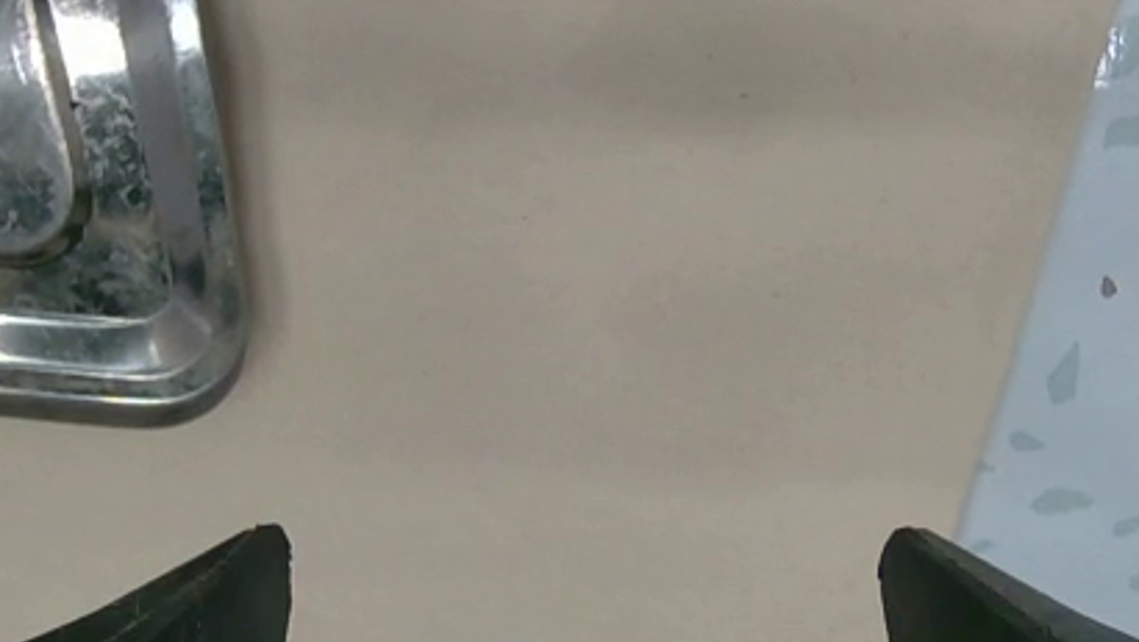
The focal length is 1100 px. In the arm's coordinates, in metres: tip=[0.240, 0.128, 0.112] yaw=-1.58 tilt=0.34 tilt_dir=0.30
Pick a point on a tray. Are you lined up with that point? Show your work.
Tray: pixel (198, 157)
Where the gripper would land: (638, 256)
Error right in the picture ≈ -0.093 m
Error up in the picture ≈ 0.019 m
Picture right, in the arm's axes = (cos(yaw), sin(yaw)) = (cos(-1.58), sin(-1.58)) = (-0.009, -1.000)
Picture up, in the arm's axes = (-sin(yaw), cos(yaw)) = (1.000, -0.009)
Move = error right × picture right + error up × picture up = -0.093 × (-0.009, -1.000) + 0.019 × (1.000, -0.009) = (0.020, 0.093) m
New position = tip + move = (0.240, 0.128) + (0.020, 0.093) = (0.260, 0.221) m
Distance to move = √(0.020² + 0.093²) = 0.095 m
Lined up (within 0.02 m)? 0.095 ≥ 0.02, so no
